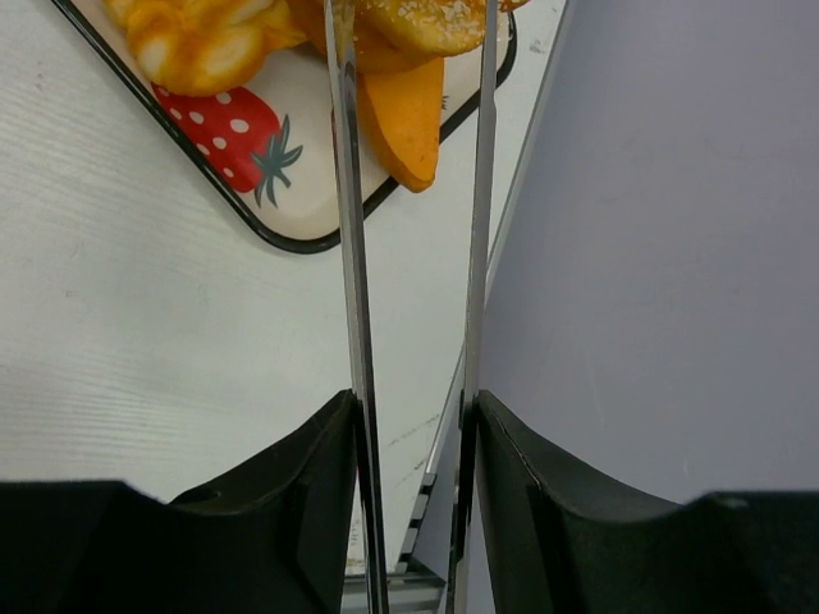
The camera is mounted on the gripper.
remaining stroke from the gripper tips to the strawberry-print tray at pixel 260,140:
0.18 meters
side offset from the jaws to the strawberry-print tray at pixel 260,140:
left by 0.09 meters
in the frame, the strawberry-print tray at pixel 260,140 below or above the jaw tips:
above
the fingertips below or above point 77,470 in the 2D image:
above
